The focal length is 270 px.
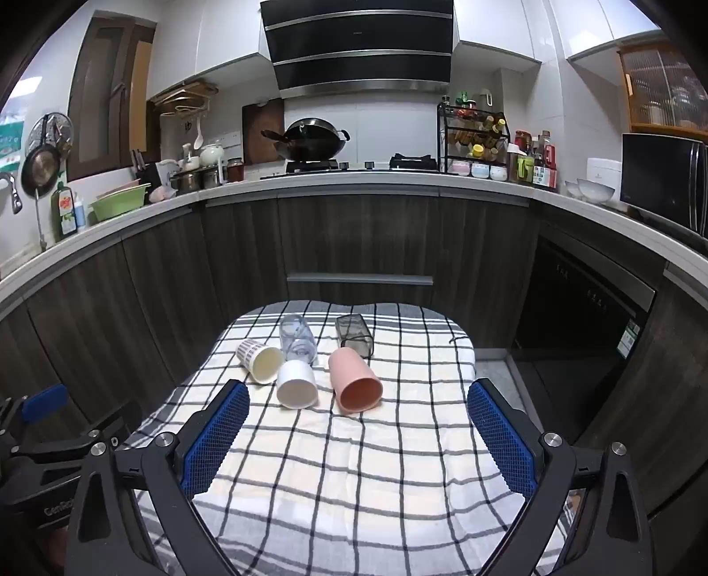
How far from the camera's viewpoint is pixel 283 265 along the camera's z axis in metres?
1.07

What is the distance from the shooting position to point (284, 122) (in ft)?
4.10

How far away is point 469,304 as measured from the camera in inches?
41.55

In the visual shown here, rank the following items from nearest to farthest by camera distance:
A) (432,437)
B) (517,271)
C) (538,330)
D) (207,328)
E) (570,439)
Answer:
(432,437)
(570,439)
(538,330)
(517,271)
(207,328)

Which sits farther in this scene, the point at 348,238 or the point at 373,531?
the point at 348,238

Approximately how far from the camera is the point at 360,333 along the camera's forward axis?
530 mm

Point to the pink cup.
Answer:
[355,380]

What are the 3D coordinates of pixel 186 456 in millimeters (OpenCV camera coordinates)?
(-52, 46, 61)

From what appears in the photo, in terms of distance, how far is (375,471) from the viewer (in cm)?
32.2

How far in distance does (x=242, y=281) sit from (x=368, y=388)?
903 mm

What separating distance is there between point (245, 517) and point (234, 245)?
1027 mm

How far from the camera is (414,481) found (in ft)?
0.99

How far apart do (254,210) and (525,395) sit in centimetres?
130.1

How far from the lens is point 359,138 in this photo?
1.27 m

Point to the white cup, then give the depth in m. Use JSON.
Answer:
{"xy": [297, 383], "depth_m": 0.406}

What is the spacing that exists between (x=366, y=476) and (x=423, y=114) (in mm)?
1536

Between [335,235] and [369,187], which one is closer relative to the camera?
[369,187]

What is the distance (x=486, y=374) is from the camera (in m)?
1.12

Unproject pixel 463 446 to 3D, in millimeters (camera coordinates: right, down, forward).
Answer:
(158, 211, 344)
